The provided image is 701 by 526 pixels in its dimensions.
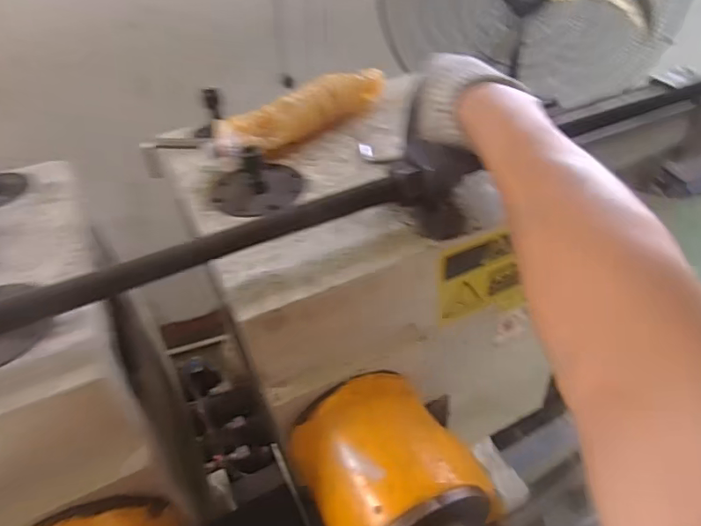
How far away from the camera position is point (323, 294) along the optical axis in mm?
415

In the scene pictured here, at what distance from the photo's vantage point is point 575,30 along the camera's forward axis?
1402mm

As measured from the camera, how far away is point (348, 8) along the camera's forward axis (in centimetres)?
150.1

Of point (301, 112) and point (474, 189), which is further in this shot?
point (301, 112)

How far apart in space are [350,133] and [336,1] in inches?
42.18

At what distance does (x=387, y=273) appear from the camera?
16.73 inches

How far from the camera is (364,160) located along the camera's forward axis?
550mm

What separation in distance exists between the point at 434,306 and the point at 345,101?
272mm

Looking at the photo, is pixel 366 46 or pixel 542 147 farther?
pixel 366 46

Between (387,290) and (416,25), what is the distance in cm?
125.9

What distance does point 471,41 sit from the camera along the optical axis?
1467 mm

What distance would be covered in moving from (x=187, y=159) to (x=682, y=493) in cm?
52.8

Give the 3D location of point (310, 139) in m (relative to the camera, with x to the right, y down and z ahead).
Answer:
(-0.044, -0.139, 0.590)

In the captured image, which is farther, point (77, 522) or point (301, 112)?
point (301, 112)

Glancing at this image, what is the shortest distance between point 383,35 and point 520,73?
445 mm

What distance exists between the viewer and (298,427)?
0.448 metres

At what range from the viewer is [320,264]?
1.437ft

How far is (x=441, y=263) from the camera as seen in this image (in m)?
0.456

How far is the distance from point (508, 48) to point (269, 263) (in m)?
1.400

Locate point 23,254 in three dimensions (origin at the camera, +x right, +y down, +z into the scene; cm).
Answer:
(-28.6, -0.7, 48.3)

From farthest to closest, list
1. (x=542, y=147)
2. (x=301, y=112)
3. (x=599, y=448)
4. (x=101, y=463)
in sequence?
(x=301, y=112) → (x=101, y=463) → (x=542, y=147) → (x=599, y=448)

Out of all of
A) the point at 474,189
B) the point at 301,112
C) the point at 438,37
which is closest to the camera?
the point at 474,189

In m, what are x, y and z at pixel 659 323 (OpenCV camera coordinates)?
(0.155, 0.031, 0.243)
